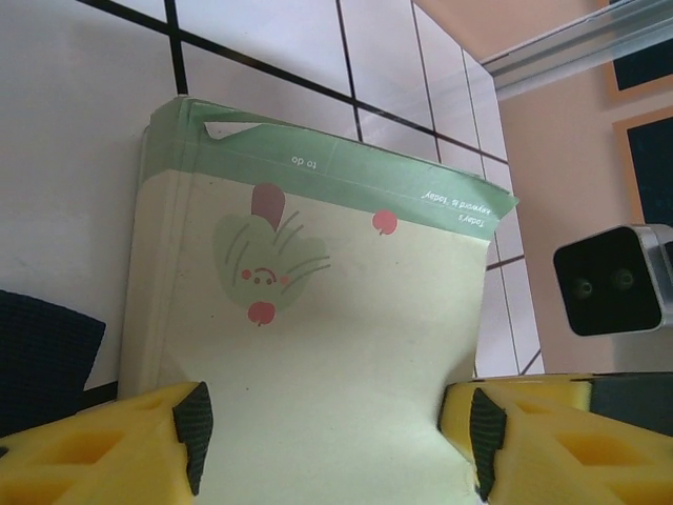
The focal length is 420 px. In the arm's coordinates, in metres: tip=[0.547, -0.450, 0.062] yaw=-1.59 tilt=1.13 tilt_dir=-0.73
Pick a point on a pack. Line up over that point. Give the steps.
Pack: pixel (315, 317)
Where the gripper would land: (289, 404)
Error right in the picture ~ 0.002 m
Error up in the picture ~ 0.021 m
Picture right, in the arm's axes = (cos(yaw), sin(yaw)) = (cos(-1.59), sin(-1.59)) = (-0.019, -1.000)
Picture up, in the arm's axes = (-sin(yaw), cos(yaw)) = (1.000, -0.019)
Move = error right * picture right + error up * picture up = 0.002 * (-0.019, -1.000) + 0.021 * (1.000, -0.019) = (0.021, -0.002) m
New position = tip + move = (0.547, -0.450) + (0.021, -0.002) = (0.568, -0.452) m
Distance to move = sqrt(0.021**2 + (-0.002)**2) = 0.021 m
Lined up to begin with (within 0.02 m)? 0.021 >= 0.02, so no
